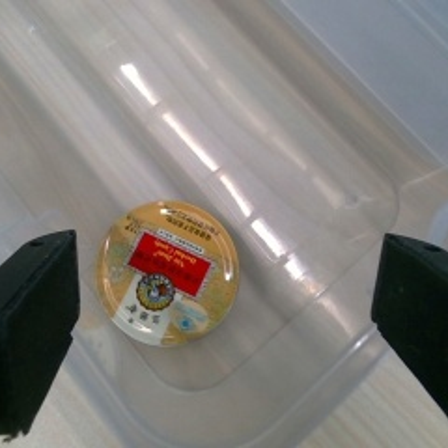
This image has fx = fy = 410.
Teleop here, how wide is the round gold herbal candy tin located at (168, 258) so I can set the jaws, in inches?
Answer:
2.7
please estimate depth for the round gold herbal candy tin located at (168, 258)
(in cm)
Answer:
20.2
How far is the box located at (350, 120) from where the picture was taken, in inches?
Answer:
9.6
